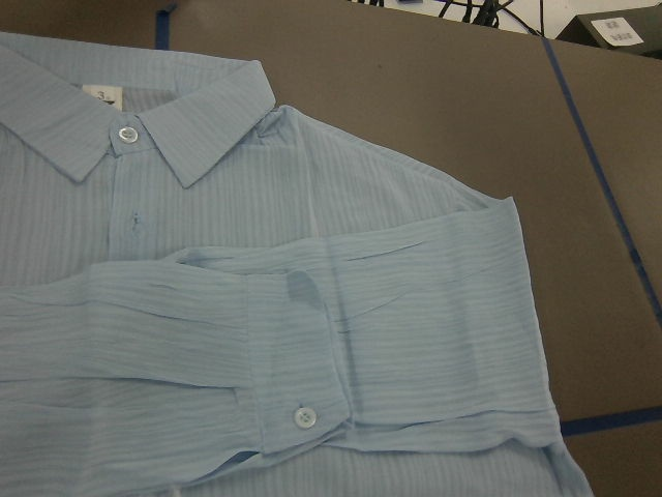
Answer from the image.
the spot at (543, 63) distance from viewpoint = 0.513 m
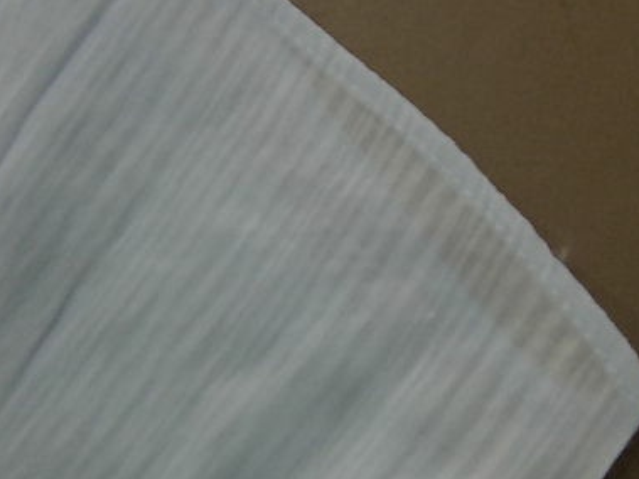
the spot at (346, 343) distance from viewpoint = 0.167 m
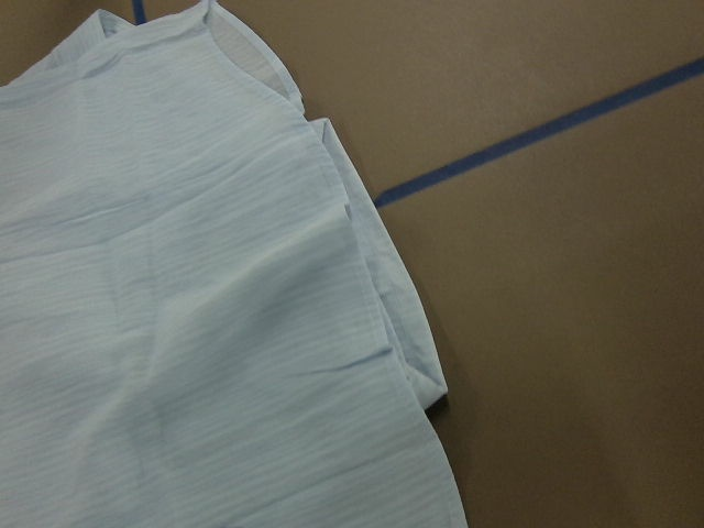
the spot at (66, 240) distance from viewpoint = 0.382 m
